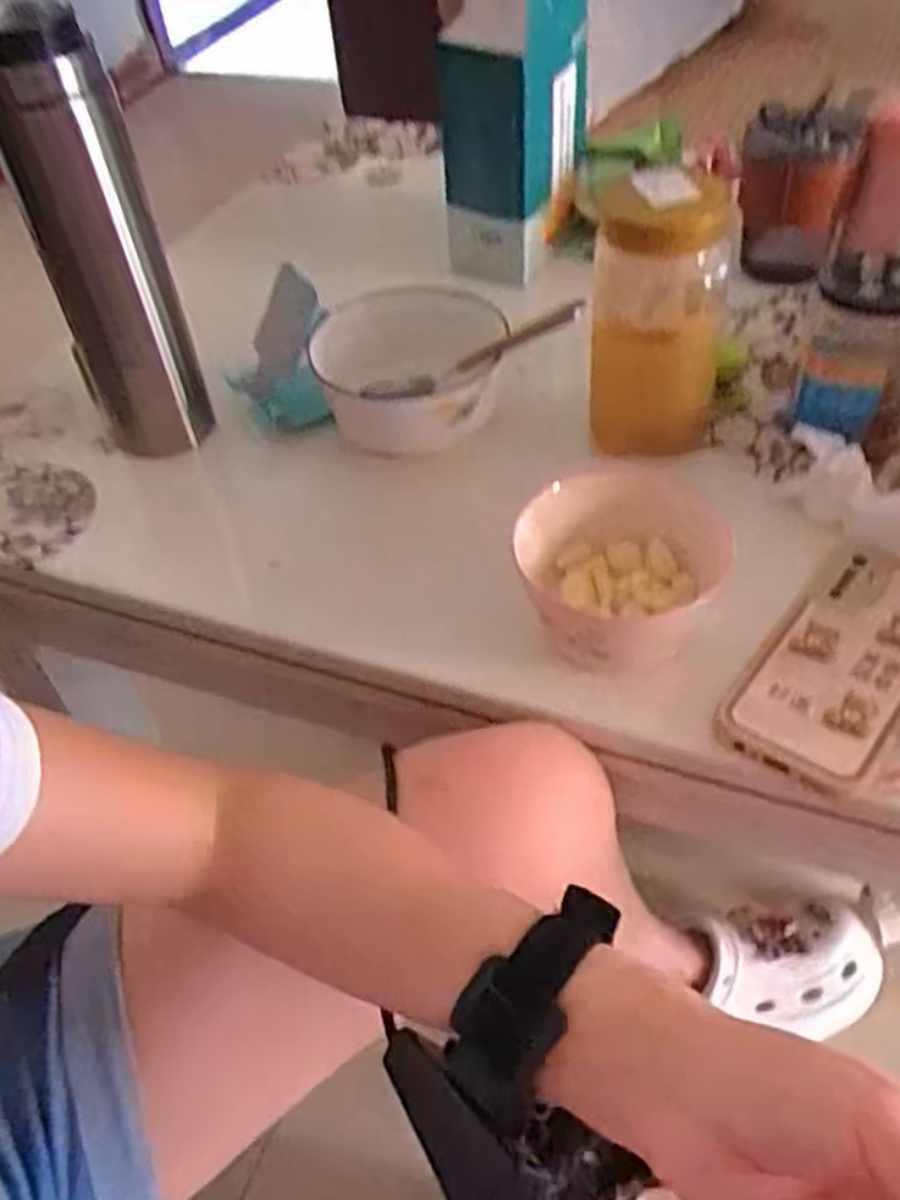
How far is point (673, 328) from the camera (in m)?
0.549
